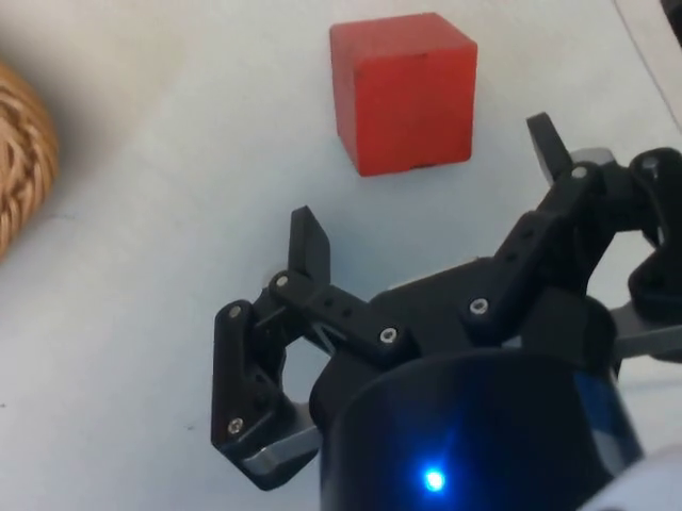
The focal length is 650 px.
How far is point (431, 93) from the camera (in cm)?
25.2
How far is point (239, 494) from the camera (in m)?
0.443
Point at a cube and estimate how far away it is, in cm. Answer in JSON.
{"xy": [403, 69], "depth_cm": 24.4}
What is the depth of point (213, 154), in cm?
30.2
